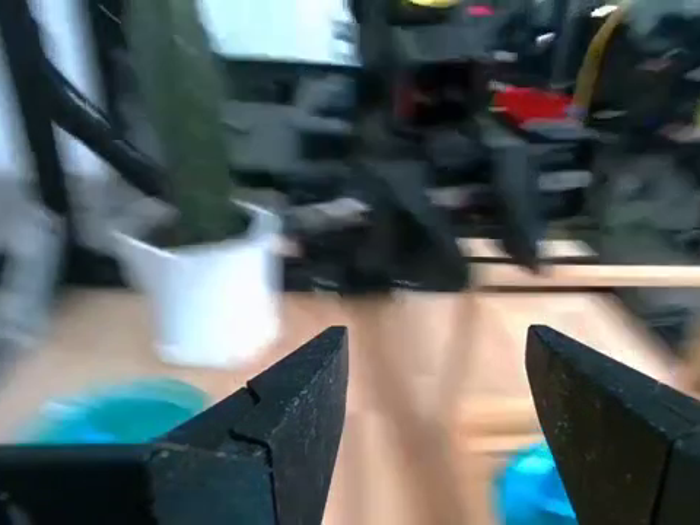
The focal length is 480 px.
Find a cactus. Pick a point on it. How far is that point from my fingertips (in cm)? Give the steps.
Where the fingertips would meet: pixel (444, 344), depth: about 10.9 cm
Cactus: pixel (180, 85), depth: about 38.7 cm
Ahead = object depth - fingertip depth = 38.7 - 10.9 = 27.8 cm
Right of the fingertips: about -18.9 cm
Down from the fingertips: about -16.4 cm
Total distance = sqrt(ahead^2 + right^2 + down^2) = sqrt(27.8^2 + (-18.9)^2 + (-16.4)^2) = 37.4 cm
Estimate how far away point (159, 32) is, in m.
0.371
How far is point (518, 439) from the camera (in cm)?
43.8
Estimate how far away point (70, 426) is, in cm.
39.0
